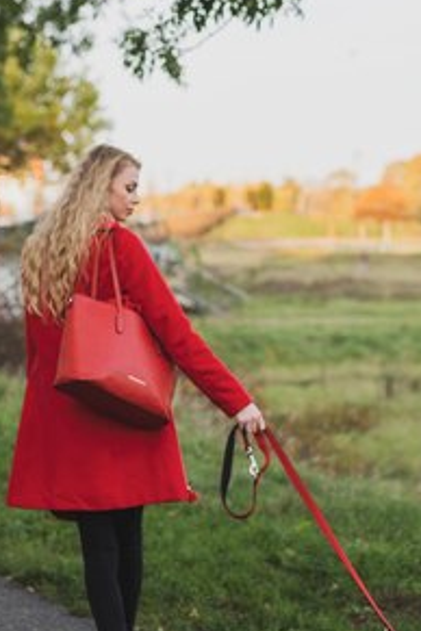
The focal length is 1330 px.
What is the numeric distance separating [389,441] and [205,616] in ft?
40.4

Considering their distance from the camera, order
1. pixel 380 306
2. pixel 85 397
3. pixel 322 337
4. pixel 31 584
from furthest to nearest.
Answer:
pixel 380 306 → pixel 322 337 → pixel 31 584 → pixel 85 397

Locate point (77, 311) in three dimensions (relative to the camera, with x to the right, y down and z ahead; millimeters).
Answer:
(-456, -15, 4545)

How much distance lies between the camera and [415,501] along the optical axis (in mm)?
10151

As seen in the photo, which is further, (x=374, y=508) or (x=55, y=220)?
(x=374, y=508)

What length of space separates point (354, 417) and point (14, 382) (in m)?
6.11

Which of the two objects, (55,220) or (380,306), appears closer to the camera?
(55,220)

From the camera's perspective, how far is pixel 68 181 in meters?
4.76

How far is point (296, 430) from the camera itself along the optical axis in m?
18.7

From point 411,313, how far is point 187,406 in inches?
1096

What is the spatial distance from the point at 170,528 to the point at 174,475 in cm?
352

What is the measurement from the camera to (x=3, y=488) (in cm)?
955

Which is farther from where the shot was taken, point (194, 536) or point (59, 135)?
point (59, 135)

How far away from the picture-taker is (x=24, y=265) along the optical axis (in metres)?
4.78

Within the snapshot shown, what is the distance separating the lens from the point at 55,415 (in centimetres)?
469

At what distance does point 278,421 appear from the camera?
19.0 meters

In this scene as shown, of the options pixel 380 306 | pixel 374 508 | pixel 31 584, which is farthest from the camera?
pixel 380 306

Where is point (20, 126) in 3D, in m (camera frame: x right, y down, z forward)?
(-6.95, -6.92, 48.46)

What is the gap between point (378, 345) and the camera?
3417 centimetres

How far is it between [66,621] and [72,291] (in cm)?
218

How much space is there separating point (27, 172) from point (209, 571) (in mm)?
47265

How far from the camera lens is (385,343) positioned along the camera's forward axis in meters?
34.4

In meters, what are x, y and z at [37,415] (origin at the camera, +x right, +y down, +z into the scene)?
(-0.61, 0.35, 4.74)
